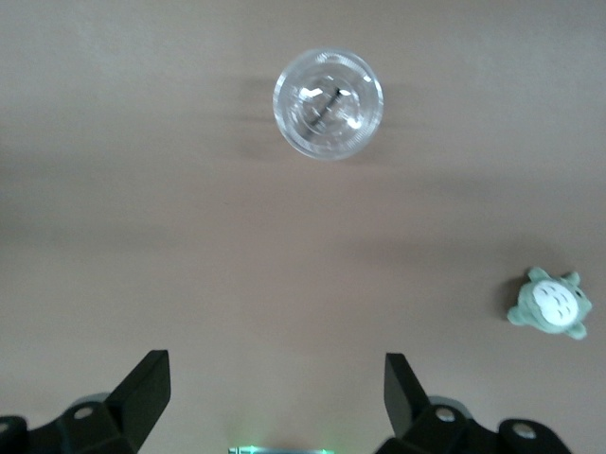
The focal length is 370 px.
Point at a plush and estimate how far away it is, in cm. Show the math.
Pixel: (554, 306)
Edge pixels: (545, 331), (557, 277)
Size in the image = √((557 - 545)² + (331 - 277)²) = 55 px
Real size ≈ 7.9 cm
Depth = focal length × real size / size in the image = 370 × 7.9 / 55 = 53.1 cm
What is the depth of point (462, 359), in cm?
60.4
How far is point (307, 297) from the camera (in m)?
0.56
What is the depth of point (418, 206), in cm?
51.6
